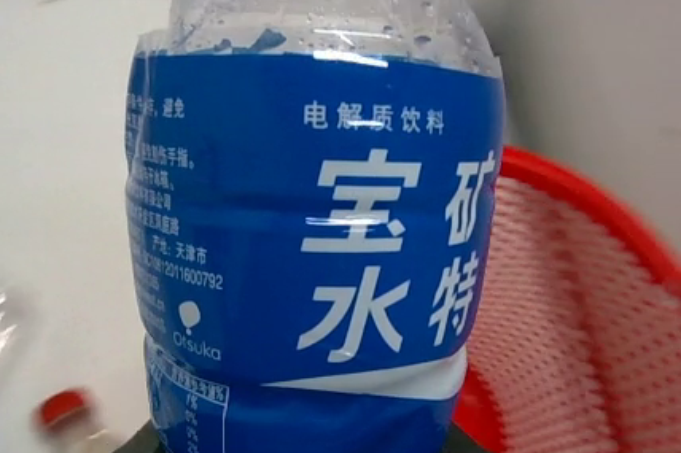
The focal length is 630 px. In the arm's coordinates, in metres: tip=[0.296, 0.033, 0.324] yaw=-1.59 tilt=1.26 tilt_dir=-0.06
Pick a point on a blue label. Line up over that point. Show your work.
Blue label: pixel (311, 194)
Going straight down, the gripper lands at: (298, 407)
Offset right in the picture ~ -0.006 m (measured in the arm's xy plane; from this camera angle, the point appears right of the landing spot)
Offset up in the picture ~ 0.005 m
Picture right, in the arm's axes = (cos(yaw), sin(yaw)) = (cos(-1.59), sin(-1.59)) = (-0.019, -1.000)
Picture up, in the arm's axes = (-sin(yaw), cos(yaw)) = (1.000, -0.019)
Move = offset right * picture right + offset up * picture up = -0.006 * (-0.019, -1.000) + 0.005 * (1.000, -0.019) = (0.005, 0.006) m
Goal = tip + move = (0.296, 0.033) + (0.005, 0.006) = (0.301, 0.039) m
Distance to move = sqrt(0.005**2 + 0.006**2) = 0.008 m
Already lined up (within 0.02 m)? 0.008 < 0.02, so yes
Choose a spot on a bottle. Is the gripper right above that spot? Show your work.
Bottle: pixel (315, 113)
Going straight down, the gripper lands at: (298, 407)
Offset right in the picture ~ -0.006 m (measured in the arm's xy plane; from this camera angle, the point appears right of the landing spot)
Offset up in the picture ~ 0.012 m
Picture right, in the arm's axes = (cos(yaw), sin(yaw)) = (cos(-1.59), sin(-1.59)) = (-0.019, -1.000)
Picture up, in the arm's axes = (-sin(yaw), cos(yaw)) = (1.000, -0.019)
Move = offset right * picture right + offset up * picture up = -0.006 * (-0.019, -1.000) + 0.012 * (1.000, -0.019) = (0.012, 0.006) m
Goal = tip + move = (0.296, 0.033) + (0.012, 0.006) = (0.308, 0.039) m
Distance to move = sqrt(0.012**2 + 0.006**2) = 0.013 m
Lined up (within 0.02 m)? 0.013 < 0.02, so yes
